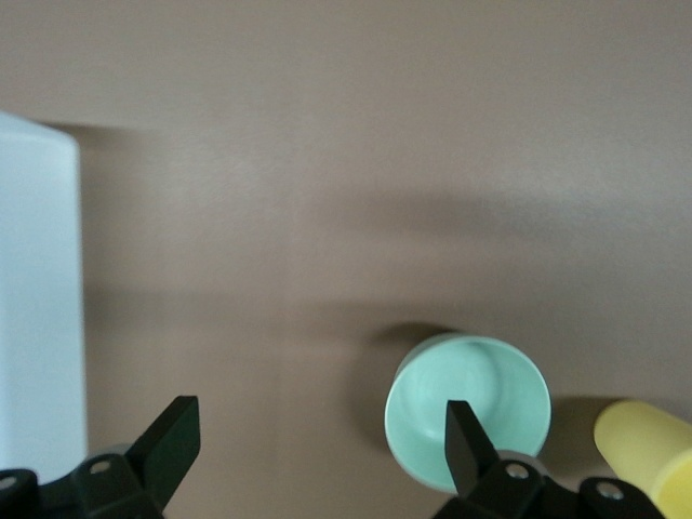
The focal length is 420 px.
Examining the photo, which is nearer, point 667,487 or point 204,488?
point 667,487

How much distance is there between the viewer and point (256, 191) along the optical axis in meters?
0.32

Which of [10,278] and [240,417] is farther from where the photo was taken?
[240,417]

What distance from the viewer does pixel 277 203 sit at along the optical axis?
0.32 m

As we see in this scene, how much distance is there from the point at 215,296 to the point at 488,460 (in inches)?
10.13

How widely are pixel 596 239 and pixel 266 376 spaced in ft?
0.93

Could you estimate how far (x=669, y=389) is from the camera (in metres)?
0.35

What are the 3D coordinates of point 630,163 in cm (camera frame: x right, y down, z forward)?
(21.6, -7.7, 31.8)

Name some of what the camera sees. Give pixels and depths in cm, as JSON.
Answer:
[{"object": "mint bowl", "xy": [506, 396], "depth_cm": 33.9}]

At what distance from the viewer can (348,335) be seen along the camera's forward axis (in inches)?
13.16

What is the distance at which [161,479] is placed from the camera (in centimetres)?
12.2

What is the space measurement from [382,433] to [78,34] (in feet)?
1.24

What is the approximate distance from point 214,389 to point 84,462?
0.24 m

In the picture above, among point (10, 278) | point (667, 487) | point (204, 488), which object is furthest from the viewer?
point (204, 488)

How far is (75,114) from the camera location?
30.3 cm

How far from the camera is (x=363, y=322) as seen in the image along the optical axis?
0.33 metres

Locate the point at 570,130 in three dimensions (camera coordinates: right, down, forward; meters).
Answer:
(0.166, -0.101, 0.313)

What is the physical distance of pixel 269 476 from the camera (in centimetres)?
35.2
